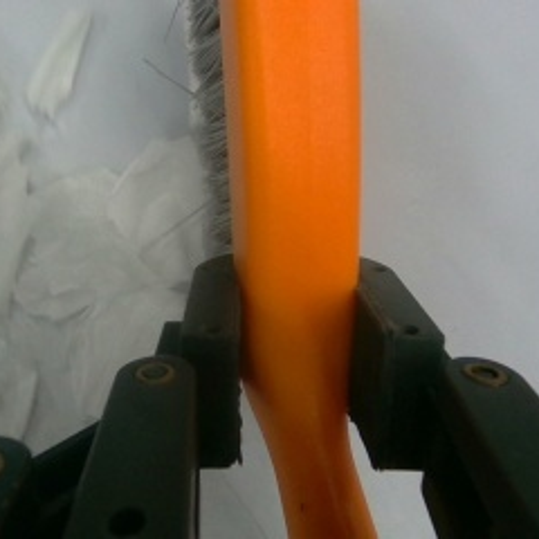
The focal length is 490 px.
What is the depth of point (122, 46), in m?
0.17
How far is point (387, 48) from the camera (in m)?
0.18
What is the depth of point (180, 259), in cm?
16.5
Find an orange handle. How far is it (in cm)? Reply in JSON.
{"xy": [290, 39], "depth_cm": 7.9}
